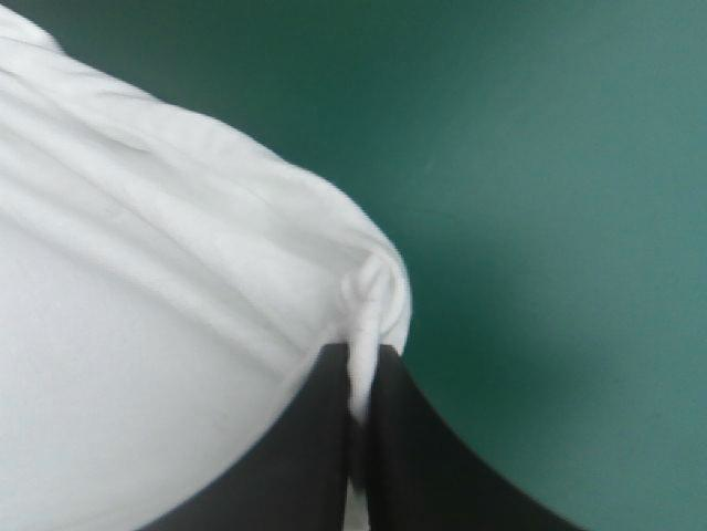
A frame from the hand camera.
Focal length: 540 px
The scene depth at the point at (607,271) is 183 millimeters.
The photo places the point at (486,332) at a depth of 189 millimeters.
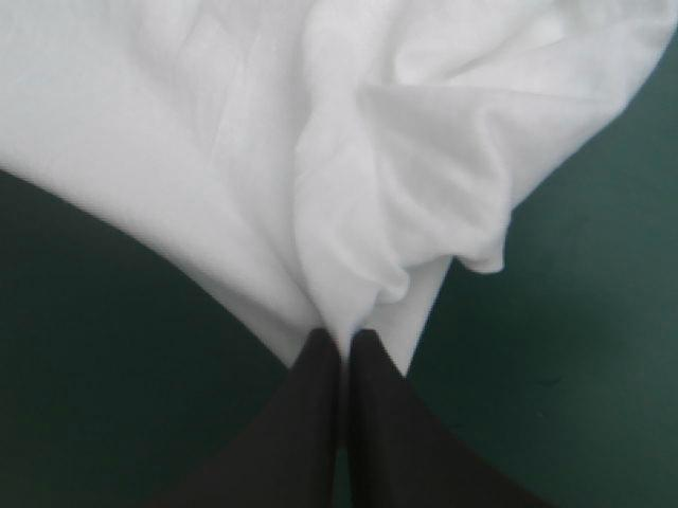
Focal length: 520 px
The scene depth at the point at (346,225) is 142 millimeters.
The photo places the point at (67,488) at a depth of 196 millimeters.
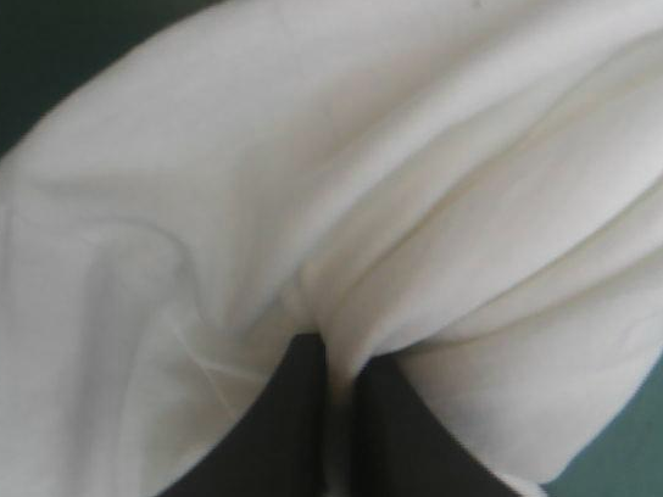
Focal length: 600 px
The scene depth at the point at (662,420) is 143 millimeters.
The photo places the point at (178,173) at a depth of 123 millimeters.
